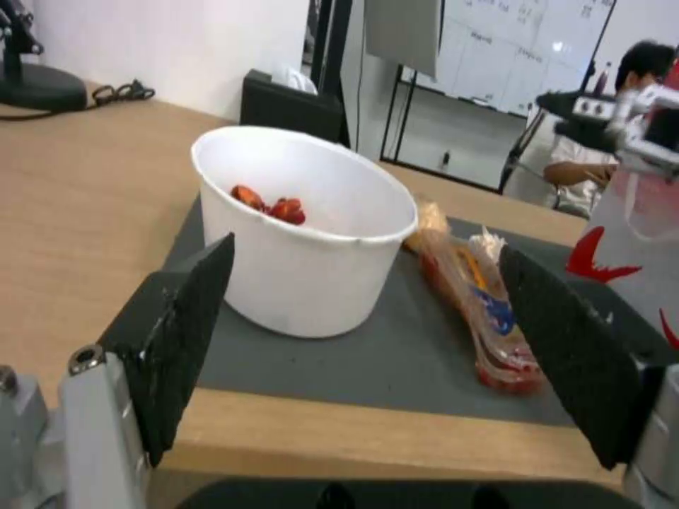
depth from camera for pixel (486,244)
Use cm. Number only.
56.2
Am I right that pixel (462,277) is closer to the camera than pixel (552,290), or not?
No.
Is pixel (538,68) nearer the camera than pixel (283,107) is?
No.
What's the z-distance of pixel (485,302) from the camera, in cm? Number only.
37.6
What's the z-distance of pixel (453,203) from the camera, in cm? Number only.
76.6
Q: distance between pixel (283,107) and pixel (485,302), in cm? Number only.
48.7
